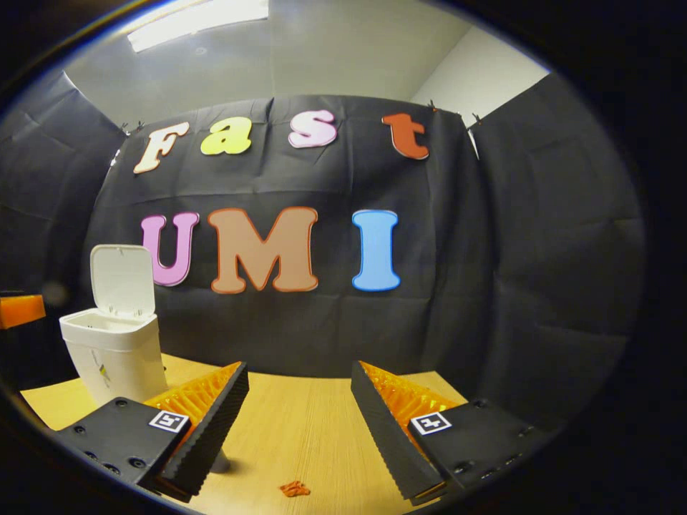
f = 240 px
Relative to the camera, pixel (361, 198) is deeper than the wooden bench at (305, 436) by 0.436 m.
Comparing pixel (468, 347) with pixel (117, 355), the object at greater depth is pixel (468, 347).
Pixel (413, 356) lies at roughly 0.734 m from the camera.
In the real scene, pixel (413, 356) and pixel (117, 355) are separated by 0.842 m, point to point.
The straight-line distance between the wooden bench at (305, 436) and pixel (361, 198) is 0.792 m.
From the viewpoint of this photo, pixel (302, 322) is 0.705 m away.
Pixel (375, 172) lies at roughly 0.814 m from the camera.
